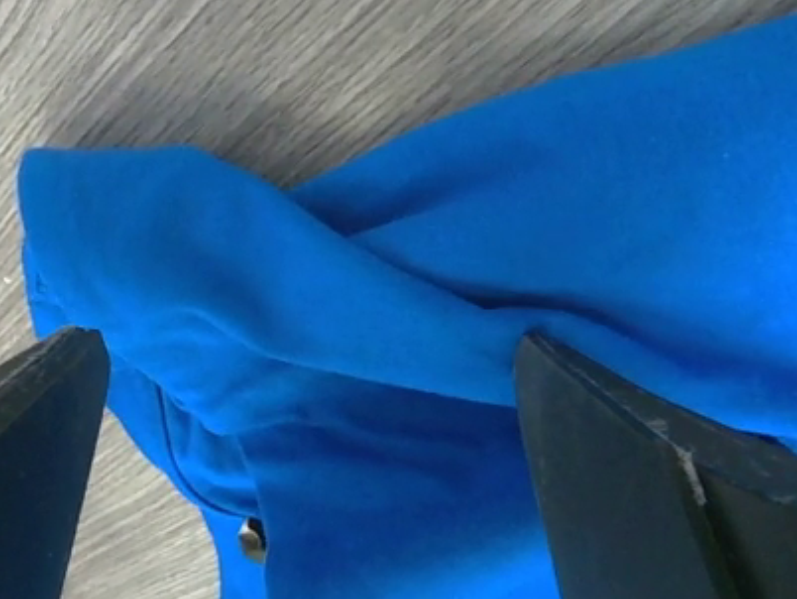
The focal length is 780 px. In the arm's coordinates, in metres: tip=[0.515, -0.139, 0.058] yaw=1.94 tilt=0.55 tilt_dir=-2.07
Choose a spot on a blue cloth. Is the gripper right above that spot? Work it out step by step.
Blue cloth: at (724, 215)
Going straight down, the gripper lands at: (329, 317)
Gap right in the picture ≈ 0.069 m
Gap up in the picture ≈ 0.030 m
Picture right, in the arm's axes = (cos(yaw), sin(yaw)) = (cos(1.94), sin(1.94)) = (-0.361, 0.933)
Picture up, in the arm's axes = (-sin(yaw), cos(yaw)) = (-0.933, -0.361)
Move = gap right · picture right + gap up · picture up = 0.069 · (-0.361, 0.933) + 0.030 · (-0.933, -0.361) = (-0.053, 0.054) m
Goal = tip + move = (0.515, -0.139) + (-0.053, 0.054) = (0.462, -0.085) m
Distance to move = √((-0.053)² + 0.054²) = 0.076 m
Lined up (within 0.02 m)? 0.076 ≥ 0.02, so no
